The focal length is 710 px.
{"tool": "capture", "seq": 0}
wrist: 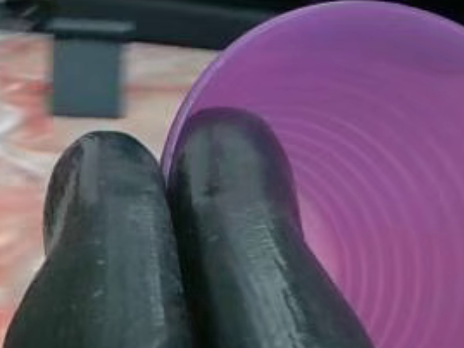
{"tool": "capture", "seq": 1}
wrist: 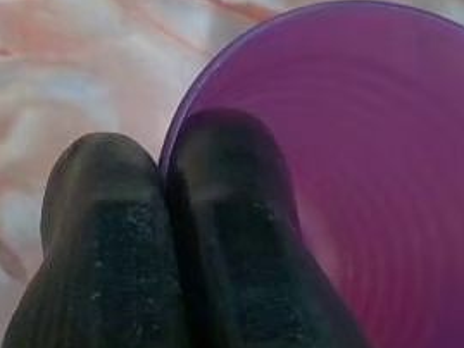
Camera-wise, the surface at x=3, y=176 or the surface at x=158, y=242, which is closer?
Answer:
surface at x=158, y=242
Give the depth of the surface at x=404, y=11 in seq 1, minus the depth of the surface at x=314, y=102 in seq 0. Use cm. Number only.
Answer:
-2.2
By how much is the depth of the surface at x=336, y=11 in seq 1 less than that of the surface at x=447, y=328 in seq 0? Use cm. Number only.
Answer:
2.1
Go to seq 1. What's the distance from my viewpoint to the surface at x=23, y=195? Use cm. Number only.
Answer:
18.4
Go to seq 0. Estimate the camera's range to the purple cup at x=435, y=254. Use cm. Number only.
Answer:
14.8
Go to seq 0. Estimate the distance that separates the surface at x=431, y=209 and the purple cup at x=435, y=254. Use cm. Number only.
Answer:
0.9
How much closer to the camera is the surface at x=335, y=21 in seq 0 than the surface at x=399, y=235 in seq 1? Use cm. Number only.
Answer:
2.8
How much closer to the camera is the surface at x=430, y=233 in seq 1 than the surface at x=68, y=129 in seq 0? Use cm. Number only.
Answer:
41.7
